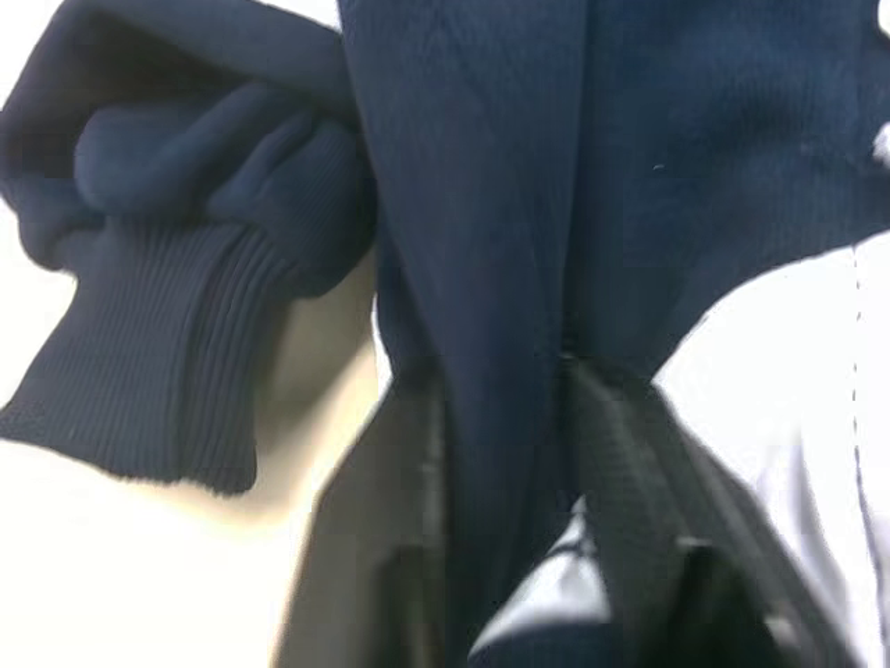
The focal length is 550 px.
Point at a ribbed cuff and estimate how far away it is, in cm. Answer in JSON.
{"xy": [136, 388], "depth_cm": 10.8}
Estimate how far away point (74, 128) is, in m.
0.12
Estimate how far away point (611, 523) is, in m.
0.07
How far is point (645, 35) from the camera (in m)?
0.09
